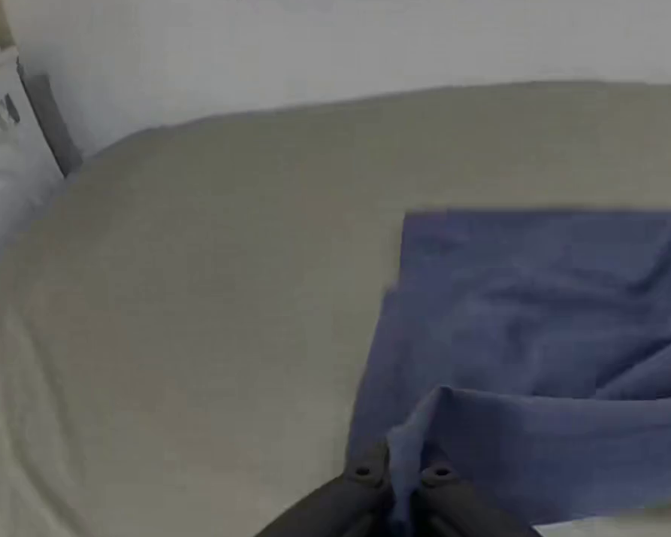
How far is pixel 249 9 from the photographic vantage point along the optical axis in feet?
2.608

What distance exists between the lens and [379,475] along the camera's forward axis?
0.302ft

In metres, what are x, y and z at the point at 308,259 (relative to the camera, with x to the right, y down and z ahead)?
(-0.027, -0.008, 0.418)

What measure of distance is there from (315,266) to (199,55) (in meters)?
0.732

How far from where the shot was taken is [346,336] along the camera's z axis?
0.329 metres

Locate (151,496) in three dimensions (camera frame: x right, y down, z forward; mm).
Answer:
(-133, 154, 254)

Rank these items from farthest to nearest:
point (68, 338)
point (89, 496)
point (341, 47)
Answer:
point (341, 47) → point (68, 338) → point (89, 496)

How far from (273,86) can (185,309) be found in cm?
66.7

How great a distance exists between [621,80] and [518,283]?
2.575 feet

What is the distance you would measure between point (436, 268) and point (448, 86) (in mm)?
640

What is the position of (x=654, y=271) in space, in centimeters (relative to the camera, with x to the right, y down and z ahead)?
(26.0, 0.3, 28.2)

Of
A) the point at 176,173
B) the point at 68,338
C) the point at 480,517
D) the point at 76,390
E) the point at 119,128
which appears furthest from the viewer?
the point at 119,128

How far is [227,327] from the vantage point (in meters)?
0.369

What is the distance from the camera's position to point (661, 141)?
1.554 ft

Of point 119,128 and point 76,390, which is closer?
point 76,390

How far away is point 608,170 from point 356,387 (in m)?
0.406

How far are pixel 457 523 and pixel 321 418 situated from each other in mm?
214

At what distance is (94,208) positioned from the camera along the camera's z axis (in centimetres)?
66.2

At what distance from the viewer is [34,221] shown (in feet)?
2.315

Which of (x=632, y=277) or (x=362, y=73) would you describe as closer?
(x=632, y=277)

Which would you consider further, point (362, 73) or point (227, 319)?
point (362, 73)

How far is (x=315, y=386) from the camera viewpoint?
0.983ft

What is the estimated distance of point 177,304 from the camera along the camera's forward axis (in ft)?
1.346
